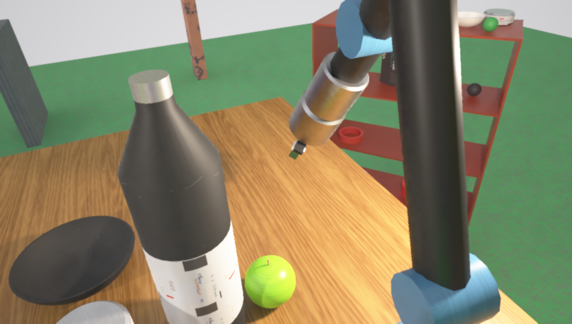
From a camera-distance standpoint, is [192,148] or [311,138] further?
[311,138]

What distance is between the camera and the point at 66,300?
1.482 feet

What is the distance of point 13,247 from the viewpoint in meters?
0.59

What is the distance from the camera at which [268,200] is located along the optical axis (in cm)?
65.4

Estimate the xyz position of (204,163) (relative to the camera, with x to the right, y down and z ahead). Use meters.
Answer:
(-0.067, 0.001, 0.314)

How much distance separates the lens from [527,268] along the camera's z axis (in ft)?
4.92

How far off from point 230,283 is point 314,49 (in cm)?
106.1

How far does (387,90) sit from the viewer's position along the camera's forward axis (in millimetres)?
1331

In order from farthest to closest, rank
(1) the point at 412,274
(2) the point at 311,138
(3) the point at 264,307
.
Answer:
1. (2) the point at 311,138
2. (3) the point at 264,307
3. (1) the point at 412,274

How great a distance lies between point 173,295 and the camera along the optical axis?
1.206 feet

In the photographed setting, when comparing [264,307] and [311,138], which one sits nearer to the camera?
[264,307]

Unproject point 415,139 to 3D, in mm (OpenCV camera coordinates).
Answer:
(98, -17, 287)

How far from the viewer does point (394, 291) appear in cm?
35.0

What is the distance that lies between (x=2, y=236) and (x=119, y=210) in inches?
7.01

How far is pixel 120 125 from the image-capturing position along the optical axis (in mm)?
2729

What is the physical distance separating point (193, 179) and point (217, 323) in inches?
7.14

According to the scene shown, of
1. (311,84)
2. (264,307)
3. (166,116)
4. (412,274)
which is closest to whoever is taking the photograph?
(166,116)

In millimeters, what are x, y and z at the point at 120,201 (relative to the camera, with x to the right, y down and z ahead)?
(-292, 70, 671)

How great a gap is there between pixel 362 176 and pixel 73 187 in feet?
1.77

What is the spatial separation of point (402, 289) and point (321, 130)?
10.14 inches

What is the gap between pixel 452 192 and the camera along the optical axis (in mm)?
290

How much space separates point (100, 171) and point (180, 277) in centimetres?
49.6

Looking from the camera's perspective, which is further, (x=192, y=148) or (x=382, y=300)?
(x=382, y=300)
